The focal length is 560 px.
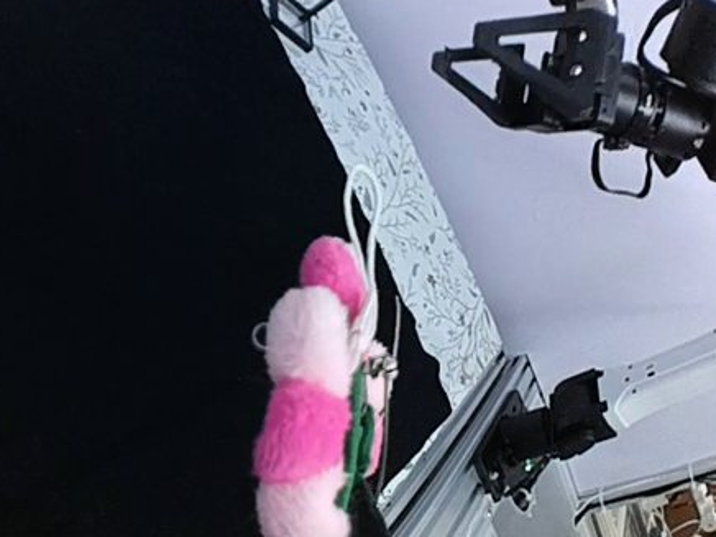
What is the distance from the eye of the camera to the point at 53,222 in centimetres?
29.5

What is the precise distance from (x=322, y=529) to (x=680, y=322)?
33.20 inches

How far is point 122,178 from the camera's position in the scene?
35.2 centimetres

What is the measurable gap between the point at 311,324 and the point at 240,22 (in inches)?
21.81

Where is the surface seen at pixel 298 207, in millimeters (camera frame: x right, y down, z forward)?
(-55, -56, 510)

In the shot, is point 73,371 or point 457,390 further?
point 457,390

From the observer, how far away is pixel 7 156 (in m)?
0.280

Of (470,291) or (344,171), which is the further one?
(470,291)

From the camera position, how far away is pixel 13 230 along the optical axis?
0.888ft

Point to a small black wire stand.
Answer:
(306, 0)

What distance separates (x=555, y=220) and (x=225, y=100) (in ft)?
1.782

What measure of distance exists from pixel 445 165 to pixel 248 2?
0.420m

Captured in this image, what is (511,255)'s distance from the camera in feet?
2.811

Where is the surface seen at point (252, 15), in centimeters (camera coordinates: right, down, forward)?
(-11.6, -28.1, 57.0)

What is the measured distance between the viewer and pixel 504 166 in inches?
32.78

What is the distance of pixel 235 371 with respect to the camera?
14.82 inches

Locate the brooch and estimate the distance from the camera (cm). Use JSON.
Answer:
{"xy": [314, 431], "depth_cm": 7.0}

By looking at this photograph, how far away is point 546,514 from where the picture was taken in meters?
0.730

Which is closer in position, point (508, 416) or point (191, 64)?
point (191, 64)
